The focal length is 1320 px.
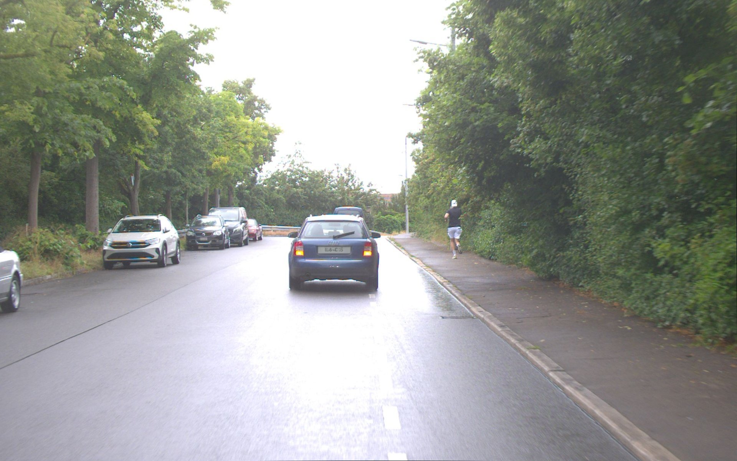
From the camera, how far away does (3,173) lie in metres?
43.9

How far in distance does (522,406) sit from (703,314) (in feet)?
18.6

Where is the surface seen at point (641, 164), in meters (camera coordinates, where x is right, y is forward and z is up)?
(3.42, 16.31, 0.76)

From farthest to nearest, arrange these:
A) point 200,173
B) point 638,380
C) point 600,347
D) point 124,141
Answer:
1. point 200,173
2. point 124,141
3. point 600,347
4. point 638,380

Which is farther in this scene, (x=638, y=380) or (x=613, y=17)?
(x=613, y=17)

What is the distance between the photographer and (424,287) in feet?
86.5

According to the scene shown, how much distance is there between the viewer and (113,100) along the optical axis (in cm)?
3439

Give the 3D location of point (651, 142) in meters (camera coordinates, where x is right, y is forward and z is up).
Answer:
(3.68, 17.00, 1.07)

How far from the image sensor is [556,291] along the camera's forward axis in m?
23.3

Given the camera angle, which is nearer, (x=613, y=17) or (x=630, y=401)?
(x=630, y=401)

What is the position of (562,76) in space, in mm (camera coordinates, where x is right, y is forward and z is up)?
(2676, 17931, 2020)

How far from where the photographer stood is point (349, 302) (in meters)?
21.9

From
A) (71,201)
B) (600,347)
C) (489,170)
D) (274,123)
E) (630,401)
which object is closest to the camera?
(630,401)

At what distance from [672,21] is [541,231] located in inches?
493

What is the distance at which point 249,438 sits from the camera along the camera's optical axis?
29.3ft

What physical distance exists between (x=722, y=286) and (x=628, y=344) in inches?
54.5

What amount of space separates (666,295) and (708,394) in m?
5.43

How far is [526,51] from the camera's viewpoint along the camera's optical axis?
1890cm

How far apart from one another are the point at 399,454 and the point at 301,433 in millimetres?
1010

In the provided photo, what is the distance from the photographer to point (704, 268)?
1450cm

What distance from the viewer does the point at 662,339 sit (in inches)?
577

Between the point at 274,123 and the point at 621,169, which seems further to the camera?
the point at 274,123

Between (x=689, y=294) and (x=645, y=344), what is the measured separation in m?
1.03
